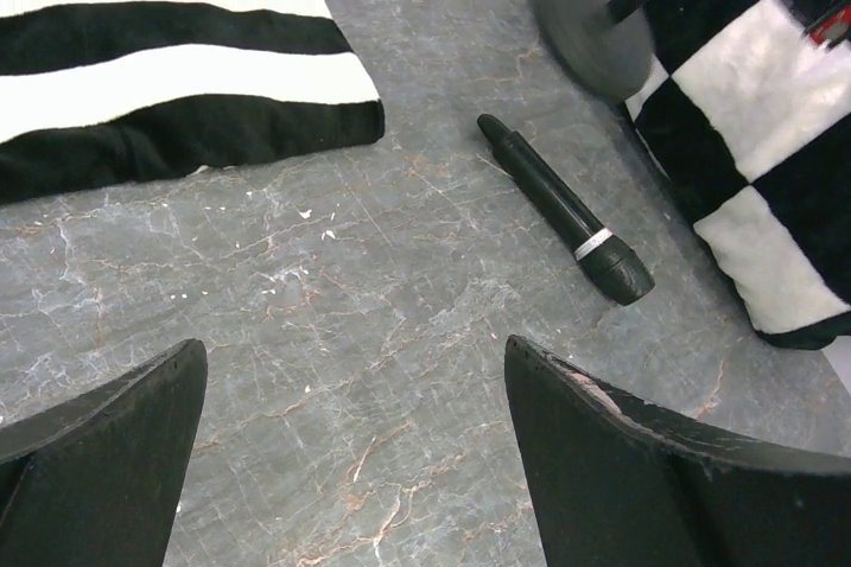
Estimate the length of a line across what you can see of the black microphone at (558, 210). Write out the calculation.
Real size ≈ 22.0 cm
Endpoints: (482, 132), (642, 296)
Size in the image = √((642 - 482)² + (296 - 132)²) = 229 px
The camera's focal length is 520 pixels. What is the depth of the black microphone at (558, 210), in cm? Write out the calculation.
Depth = focal length · real size / size in the image = 520 · 22.0 / 229 = 50.0 cm
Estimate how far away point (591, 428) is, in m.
0.093
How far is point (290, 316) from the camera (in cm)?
36.4
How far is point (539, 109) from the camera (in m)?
0.597
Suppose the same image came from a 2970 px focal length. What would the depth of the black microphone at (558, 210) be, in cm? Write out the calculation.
Depth = focal length · real size / size in the image = 2970 · 22.0 / 229 = 285.3 cm
